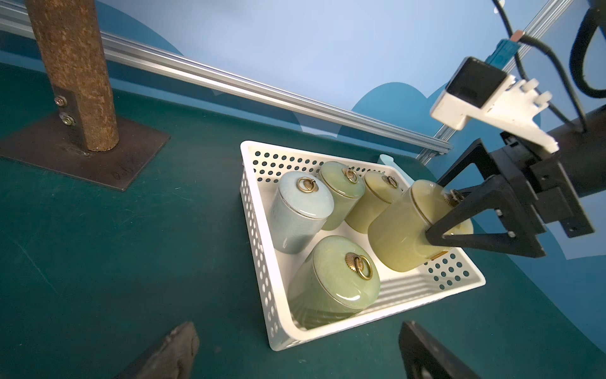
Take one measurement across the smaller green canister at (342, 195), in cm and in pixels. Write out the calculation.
Physical size ≈ 8.4 cm
Endpoints: (340, 163), (344, 219)
Size in the image = sqrt((344 - 340)^2 + (219 - 163)^2) = 56 px
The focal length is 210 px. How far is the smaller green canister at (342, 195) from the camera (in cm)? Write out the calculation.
Distance = focal length * physical size / size in the image = 210 * 8.4 / 56 = 31.5 cm
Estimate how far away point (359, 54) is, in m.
0.501
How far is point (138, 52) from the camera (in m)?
0.335
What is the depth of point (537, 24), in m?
0.572
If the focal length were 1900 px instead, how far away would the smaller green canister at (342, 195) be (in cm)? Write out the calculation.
Distance = focal length * physical size / size in the image = 1900 * 8.4 / 56 = 285.0 cm
